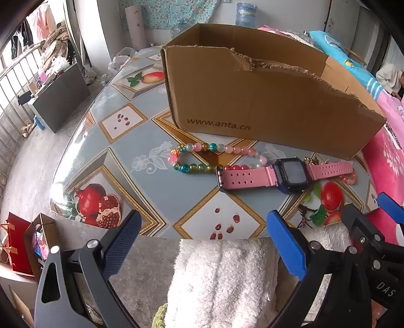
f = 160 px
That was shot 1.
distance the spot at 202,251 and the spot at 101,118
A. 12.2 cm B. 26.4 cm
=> B
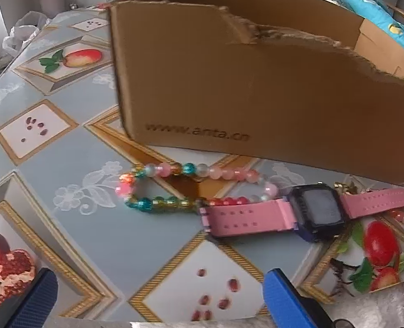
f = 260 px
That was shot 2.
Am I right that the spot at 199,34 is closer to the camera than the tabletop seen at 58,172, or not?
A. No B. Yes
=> B
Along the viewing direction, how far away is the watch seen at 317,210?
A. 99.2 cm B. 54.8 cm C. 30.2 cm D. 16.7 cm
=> D
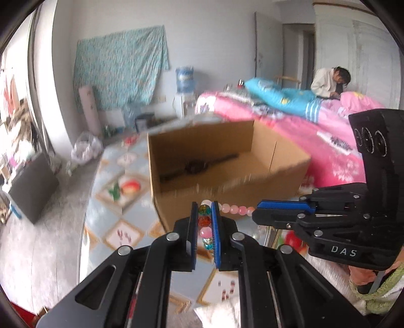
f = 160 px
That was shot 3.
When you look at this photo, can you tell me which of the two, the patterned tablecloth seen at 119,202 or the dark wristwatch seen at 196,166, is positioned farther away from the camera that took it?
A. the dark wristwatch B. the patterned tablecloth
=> A
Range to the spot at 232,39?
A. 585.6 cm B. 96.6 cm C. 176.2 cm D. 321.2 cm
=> C
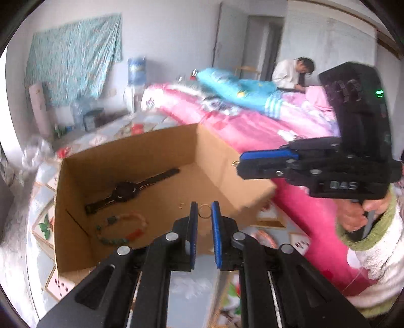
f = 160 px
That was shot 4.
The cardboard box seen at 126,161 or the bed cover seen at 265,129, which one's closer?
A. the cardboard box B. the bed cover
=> A
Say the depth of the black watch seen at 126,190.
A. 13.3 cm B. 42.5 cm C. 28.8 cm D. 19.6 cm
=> C
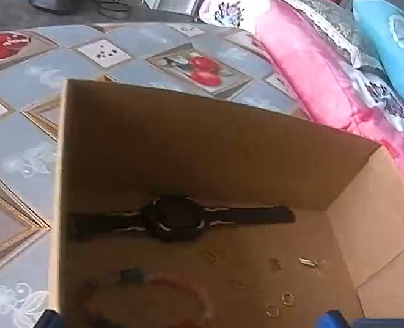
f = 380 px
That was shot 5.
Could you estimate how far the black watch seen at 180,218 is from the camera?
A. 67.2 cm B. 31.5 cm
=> B
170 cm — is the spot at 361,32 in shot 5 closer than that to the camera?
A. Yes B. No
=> A
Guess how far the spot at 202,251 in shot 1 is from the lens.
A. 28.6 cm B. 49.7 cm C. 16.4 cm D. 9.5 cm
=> C
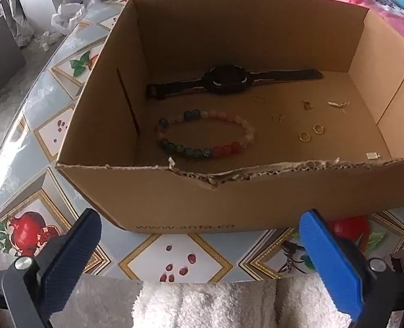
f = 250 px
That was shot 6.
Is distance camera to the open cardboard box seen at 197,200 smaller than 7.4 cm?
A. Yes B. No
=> B
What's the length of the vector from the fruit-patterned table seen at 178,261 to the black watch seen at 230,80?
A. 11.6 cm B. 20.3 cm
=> B
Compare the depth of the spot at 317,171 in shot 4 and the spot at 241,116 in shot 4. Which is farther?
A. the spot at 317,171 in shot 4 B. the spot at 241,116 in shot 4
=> B
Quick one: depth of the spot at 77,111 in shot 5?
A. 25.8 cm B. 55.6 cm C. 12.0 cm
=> A
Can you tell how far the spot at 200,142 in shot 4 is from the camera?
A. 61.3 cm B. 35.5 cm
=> B
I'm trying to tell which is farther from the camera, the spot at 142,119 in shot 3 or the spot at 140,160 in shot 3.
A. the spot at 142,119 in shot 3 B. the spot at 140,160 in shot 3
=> A
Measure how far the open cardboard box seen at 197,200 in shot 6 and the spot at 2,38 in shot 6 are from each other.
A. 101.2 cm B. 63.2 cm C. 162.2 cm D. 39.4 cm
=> C
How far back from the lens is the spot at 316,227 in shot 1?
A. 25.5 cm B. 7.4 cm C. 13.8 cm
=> C
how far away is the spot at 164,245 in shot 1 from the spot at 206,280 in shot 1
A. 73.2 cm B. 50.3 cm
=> B
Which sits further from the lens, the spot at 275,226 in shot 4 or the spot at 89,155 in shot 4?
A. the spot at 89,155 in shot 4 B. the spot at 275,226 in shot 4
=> B
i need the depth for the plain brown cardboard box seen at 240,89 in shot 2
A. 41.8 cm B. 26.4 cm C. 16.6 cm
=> C
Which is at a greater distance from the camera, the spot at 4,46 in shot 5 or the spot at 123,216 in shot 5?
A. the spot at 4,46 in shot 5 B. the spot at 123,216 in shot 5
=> A
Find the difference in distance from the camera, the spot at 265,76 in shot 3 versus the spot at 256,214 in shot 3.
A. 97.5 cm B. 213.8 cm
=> B
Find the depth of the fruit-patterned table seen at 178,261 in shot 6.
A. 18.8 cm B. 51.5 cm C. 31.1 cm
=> A
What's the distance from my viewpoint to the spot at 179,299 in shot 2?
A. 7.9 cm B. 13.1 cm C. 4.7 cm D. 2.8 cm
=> B
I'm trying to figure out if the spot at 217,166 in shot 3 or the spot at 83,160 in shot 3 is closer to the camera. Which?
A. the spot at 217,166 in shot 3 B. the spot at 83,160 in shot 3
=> A
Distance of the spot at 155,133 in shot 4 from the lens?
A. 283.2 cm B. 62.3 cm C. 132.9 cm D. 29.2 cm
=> D
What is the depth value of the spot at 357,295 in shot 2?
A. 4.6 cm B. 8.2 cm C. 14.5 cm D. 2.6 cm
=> C
